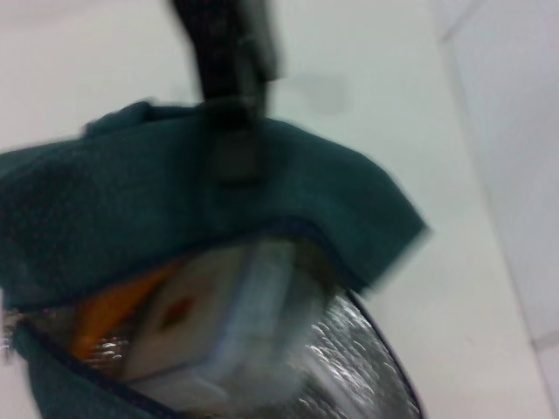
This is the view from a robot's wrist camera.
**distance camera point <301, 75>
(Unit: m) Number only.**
0.532

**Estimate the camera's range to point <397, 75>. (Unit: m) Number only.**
0.588

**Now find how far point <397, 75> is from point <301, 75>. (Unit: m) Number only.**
0.122

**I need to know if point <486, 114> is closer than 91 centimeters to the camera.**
yes

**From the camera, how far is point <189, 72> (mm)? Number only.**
482

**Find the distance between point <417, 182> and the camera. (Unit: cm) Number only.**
53.5

